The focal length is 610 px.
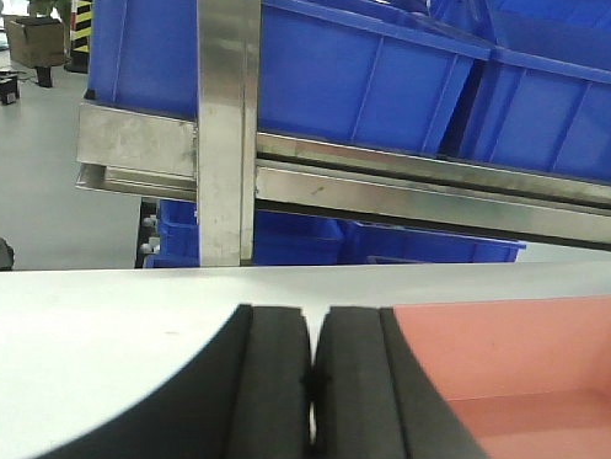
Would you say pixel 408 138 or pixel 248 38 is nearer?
pixel 248 38

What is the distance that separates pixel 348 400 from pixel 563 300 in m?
0.454

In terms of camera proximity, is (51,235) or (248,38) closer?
(248,38)

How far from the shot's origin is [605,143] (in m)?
0.814

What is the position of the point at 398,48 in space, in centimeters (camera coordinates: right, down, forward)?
(10.9, -21.1, 70.6)

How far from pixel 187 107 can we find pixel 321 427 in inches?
24.50

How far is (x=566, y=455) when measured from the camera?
0.473 metres

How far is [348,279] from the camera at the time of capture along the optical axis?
0.739 meters

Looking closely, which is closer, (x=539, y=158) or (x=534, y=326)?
(x=534, y=326)

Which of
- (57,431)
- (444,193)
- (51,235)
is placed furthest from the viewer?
(51,235)

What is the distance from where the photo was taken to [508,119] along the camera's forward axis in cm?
77.5

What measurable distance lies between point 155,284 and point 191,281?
39 millimetres

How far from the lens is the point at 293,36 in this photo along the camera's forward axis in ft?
2.180

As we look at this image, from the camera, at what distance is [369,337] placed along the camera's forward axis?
9.8 cm

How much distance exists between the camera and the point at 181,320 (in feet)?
1.969

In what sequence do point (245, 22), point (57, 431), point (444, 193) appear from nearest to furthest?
1. point (57, 431)
2. point (245, 22)
3. point (444, 193)

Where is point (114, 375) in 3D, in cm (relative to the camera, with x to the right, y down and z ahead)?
(-15.8, 12.1, 50.6)

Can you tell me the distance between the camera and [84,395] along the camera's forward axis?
0.483 metres

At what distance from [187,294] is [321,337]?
56.9cm

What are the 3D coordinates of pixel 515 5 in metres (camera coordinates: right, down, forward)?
(0.321, -0.342, 0.928)

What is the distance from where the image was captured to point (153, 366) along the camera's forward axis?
1.713ft

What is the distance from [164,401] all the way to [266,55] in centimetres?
62.6

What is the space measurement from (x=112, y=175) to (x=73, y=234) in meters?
2.041
